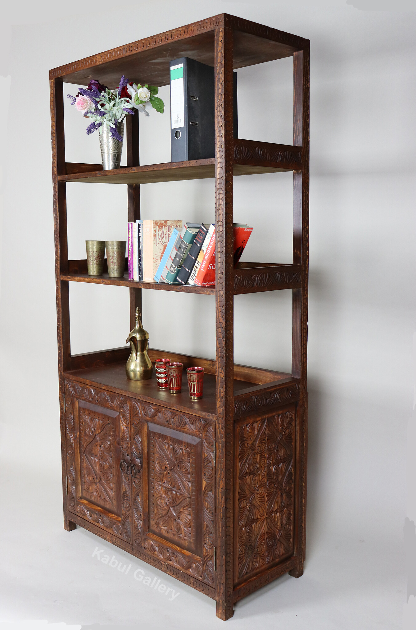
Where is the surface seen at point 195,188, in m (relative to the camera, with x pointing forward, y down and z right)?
(3.36, -0.70, -0.07)

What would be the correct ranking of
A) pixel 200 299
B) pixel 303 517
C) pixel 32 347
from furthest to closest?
pixel 32 347 → pixel 200 299 → pixel 303 517

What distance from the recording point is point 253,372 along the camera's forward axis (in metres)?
2.67

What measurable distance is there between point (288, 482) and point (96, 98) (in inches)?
74.6

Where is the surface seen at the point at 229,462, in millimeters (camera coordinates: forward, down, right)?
(2254, 552, 80)

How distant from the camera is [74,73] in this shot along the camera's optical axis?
2760mm

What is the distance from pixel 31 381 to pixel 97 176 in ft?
6.91

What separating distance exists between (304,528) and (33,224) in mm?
2745

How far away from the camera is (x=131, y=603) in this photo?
247 centimetres

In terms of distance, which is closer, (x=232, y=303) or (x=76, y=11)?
(x=232, y=303)

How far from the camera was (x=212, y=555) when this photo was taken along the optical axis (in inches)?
91.8

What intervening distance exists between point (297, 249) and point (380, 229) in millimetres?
501

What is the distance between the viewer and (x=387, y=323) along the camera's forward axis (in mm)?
2783

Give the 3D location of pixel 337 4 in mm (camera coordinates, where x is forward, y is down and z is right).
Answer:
(2750, -1416, 590)

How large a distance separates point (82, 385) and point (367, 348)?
1.37 metres

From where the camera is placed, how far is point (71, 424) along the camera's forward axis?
301cm

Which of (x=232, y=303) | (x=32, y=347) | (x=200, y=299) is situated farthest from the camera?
(x=32, y=347)

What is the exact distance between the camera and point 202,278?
2.34 metres

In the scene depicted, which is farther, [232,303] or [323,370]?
[323,370]

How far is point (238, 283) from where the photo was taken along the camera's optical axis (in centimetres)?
221

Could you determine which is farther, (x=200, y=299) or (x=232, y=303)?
(x=200, y=299)

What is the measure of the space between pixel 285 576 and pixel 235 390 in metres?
0.89

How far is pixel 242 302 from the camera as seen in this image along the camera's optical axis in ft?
10.7
